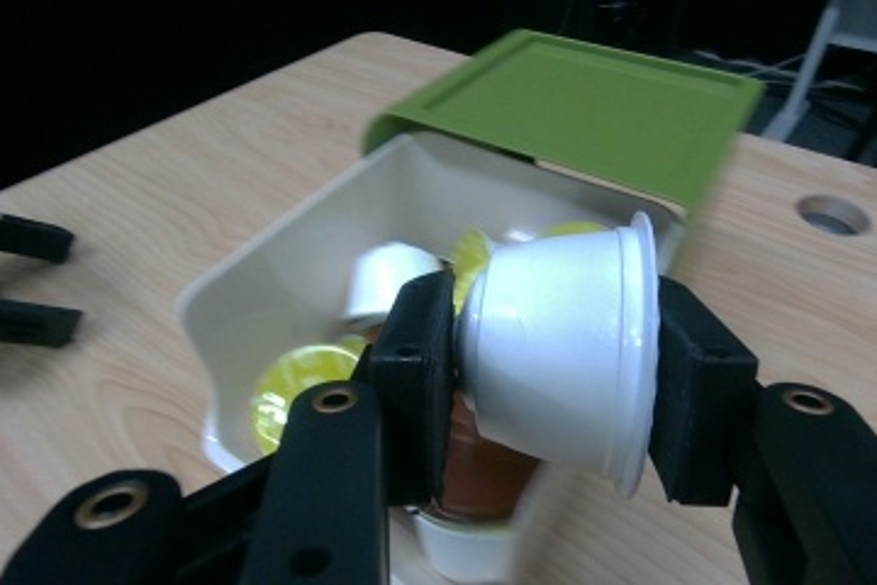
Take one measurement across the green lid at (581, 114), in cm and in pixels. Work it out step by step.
True size ≈ 14.0 cm
Endpoints: (422, 88), (732, 140)
Apparent size = sqrt((732 - 422)^2 + (140 - 88)^2) = 314 px
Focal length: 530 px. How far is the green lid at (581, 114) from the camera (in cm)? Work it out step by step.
Depth = focal length * true size / apparent size = 530 * 14.0 / 314 = 23.6 cm
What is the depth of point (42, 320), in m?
0.285
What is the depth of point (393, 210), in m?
0.252
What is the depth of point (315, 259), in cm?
22.3
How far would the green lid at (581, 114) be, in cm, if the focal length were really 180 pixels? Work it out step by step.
Depth = focal length * true size / apparent size = 180 * 14.0 / 314 = 8.0 cm
